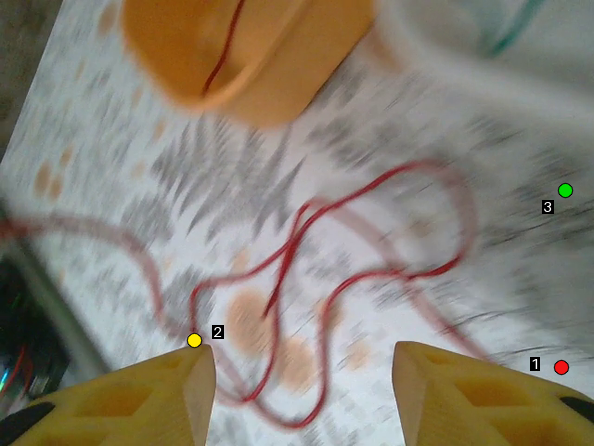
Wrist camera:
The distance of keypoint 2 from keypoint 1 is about 0.214m.
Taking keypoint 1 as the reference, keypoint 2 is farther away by 0.112m.
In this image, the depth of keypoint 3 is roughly 0.153m.
